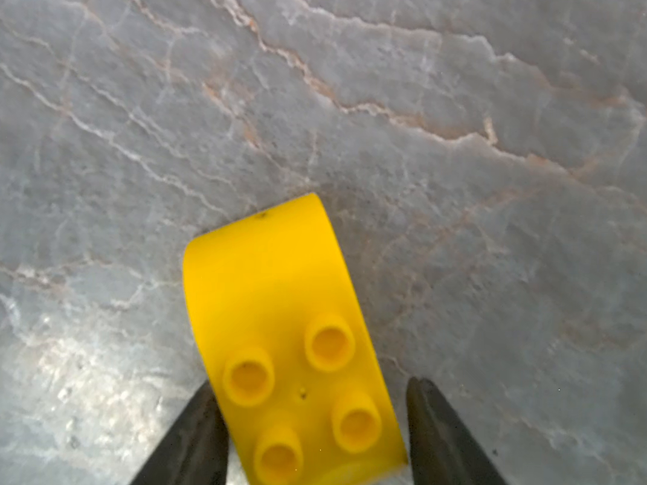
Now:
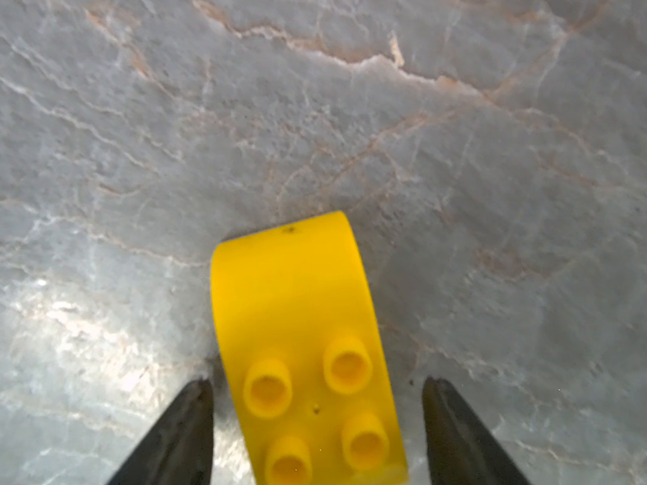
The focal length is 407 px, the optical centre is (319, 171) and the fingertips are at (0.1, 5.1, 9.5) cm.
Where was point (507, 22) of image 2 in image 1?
[591, 105]
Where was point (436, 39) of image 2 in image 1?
[527, 119]
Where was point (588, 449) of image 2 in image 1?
out of view
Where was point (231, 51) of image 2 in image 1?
[337, 126]
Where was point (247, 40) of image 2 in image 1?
[353, 115]
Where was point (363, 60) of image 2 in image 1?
[459, 137]
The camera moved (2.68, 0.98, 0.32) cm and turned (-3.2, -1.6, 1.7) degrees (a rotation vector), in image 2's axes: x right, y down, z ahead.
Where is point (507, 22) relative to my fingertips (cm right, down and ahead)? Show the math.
In image 1: (591, 105)
Lens distortion: small
Without the rotation = (591, 105) rotated by (3.2, 1.6, -1.7) degrees = (609, 71)
Disparity in x = 609 − 507 = 102 px
Pixels from centre = 609 − 319 = 290 px
Depth = (focal length × move right − pixels from centre × move ahead) / disparity = (407 × 2.68 − 290 × 0.32) / 102 = (1090.76 − 92.8) / 102 = 997.96 / 102 = 9.8 cm
Right of the camera ≈ 4.5 cm
Down from the camera ≈ -3.3 cm
Offset = (right, down, depth) − fingertips = (4.5, -3.3, 9.8) − (0.1, 5.1, 9.5) = (4.4, -8.4, 0.3) cm
Between the fingers? no
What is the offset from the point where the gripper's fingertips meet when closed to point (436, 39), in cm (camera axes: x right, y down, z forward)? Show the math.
In image 1: (527, 119)
Lens distortion: small
Without the rotation = (527, 119) rotated by (3.2, 1.6, -1.7) degrees = (542, 88)
Disparity in x = 542 − 436 = 106 px
Pixels from centre = 542 − 319 = 223 px
Depth = (focal length × move right − pixels from centre × move ahead) / disparity = (407 × 2.68 − 223 × 0.32) / 106 = (1090.76 − 71.36) / 106 = 1019.4 / 106 = 9.6 cm
Right of the camera ≈ 2.8 cm
Down from the camera ≈ -2.9 cm
Offset = (right, down, depth) − fingertips = (2.8, -2.9, 9.6) − (0.1, 5.1, 9.5) = (2.7, -8.0, 0.1) cm
Between the fingers? no
